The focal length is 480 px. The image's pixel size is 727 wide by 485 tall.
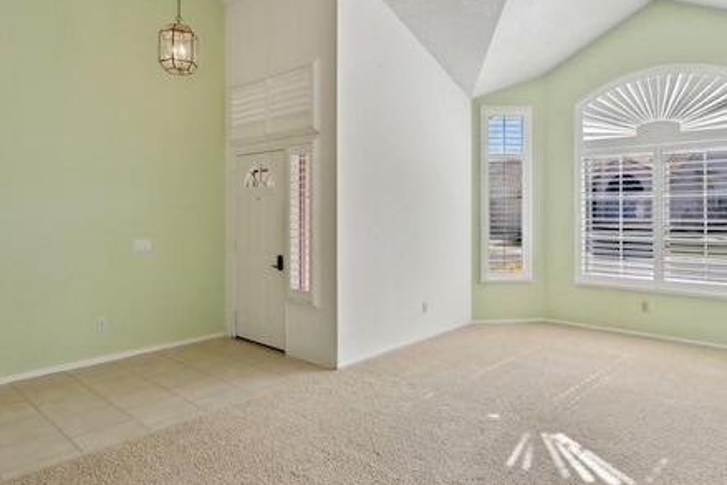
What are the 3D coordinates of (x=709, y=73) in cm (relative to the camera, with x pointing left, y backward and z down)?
(-357, -451, -174)

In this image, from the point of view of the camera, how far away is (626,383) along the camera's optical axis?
150 inches

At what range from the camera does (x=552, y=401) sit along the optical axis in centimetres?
351

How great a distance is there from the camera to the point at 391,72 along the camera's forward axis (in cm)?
471

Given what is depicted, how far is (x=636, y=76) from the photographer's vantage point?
497cm

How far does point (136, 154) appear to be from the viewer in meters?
4.93

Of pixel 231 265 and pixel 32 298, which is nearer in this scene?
pixel 32 298

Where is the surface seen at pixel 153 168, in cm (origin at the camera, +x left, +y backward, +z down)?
(211, -504, -77)

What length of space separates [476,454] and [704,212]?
377 cm

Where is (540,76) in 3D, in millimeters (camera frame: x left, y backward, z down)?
(-2236, -5706, -2085)

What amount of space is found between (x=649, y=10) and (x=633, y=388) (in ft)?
13.2

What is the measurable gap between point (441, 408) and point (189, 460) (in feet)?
5.43

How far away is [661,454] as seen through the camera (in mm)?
2687

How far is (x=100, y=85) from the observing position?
4.67 metres

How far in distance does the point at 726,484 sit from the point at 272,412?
2758mm

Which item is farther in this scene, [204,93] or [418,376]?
[204,93]

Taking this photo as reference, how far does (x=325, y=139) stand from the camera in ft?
14.2

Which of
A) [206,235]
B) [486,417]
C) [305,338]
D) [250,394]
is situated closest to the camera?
[486,417]

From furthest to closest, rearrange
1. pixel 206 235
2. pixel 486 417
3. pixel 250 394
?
pixel 206 235
pixel 250 394
pixel 486 417

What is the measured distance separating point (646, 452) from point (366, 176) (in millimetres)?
3061

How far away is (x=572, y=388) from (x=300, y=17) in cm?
409

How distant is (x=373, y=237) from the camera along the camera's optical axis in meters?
4.60

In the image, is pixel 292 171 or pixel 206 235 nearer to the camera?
pixel 292 171
